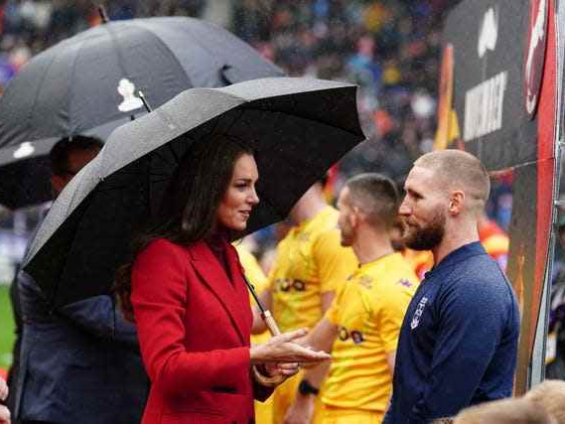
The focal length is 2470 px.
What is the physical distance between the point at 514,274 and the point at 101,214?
241 centimetres

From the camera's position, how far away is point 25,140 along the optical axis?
10824mm

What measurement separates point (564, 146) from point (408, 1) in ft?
161

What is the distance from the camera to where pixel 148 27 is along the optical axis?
1176 centimetres

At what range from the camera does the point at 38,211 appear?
4398 cm

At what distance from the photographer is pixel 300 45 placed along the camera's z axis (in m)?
53.8

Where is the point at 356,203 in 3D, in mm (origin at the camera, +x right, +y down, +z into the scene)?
(336, -40, 11163)

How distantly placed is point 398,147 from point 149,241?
40.9m

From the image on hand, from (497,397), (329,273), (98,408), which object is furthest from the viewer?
(329,273)

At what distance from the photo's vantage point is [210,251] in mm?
7903

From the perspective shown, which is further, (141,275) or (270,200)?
(270,200)

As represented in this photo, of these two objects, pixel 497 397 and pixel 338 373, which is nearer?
pixel 497 397

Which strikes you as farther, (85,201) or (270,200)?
(270,200)

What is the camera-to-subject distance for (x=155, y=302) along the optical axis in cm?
745

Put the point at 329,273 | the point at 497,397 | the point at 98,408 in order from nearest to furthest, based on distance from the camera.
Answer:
the point at 497,397 → the point at 98,408 → the point at 329,273

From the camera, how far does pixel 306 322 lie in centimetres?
1288

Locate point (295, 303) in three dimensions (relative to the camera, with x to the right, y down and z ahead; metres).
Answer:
(0.07, 0.48, 12.92)

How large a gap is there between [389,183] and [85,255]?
136 inches

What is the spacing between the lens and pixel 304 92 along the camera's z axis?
26.9ft

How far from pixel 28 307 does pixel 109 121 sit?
3.61 ft

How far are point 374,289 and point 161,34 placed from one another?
73.3 inches

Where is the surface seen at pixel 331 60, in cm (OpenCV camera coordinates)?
(105, -327, 5325)

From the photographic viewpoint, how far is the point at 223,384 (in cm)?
764
